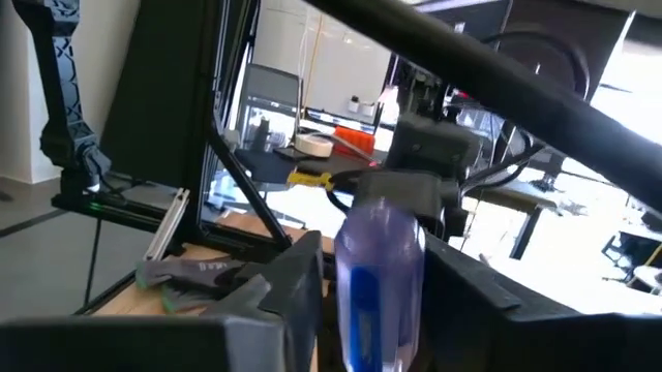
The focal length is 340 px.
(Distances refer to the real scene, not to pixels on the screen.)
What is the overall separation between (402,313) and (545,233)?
3.13 metres

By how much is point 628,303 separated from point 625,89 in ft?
8.63

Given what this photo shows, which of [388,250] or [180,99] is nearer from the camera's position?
[388,250]

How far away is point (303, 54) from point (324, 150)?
184.2 cm

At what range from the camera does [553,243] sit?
106.83 inches

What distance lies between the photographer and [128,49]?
241.7 cm

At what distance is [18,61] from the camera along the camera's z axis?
77.54 inches

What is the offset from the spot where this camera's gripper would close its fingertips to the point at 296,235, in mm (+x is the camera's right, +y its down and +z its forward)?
(-105, 94, 671)

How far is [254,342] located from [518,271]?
1229 millimetres

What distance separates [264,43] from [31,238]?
199.9 centimetres

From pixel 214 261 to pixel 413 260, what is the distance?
0.54 meters

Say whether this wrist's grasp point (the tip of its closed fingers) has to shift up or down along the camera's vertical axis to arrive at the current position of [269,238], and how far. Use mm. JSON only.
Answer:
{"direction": "down", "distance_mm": 86}

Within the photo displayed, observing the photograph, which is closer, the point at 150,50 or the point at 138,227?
the point at 138,227

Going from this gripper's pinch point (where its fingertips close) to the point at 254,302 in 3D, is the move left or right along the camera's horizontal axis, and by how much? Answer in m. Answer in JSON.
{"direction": "left", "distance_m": 0.026}

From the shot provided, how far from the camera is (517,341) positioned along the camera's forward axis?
0.173 ft

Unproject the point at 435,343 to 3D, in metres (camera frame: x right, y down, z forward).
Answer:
(0.025, 0.040, 0.085)

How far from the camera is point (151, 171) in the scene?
2.59m

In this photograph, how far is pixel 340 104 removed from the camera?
104.57 inches

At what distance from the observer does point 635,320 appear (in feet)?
0.12

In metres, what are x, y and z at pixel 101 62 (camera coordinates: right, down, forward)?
(-1.655, -0.874, 2.332)

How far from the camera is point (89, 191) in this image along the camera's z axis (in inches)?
26.49

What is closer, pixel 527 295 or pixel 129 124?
pixel 527 295

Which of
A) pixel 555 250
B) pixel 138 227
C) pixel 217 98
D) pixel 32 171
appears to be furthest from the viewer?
pixel 555 250

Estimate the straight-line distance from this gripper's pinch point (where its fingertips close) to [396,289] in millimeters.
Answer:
25

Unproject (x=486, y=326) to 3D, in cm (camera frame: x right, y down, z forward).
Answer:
(2.7, 2.6, 6.1)

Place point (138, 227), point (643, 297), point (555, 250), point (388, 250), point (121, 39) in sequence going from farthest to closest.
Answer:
point (555, 250), point (121, 39), point (643, 297), point (138, 227), point (388, 250)

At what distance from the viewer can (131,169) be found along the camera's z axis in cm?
260.1
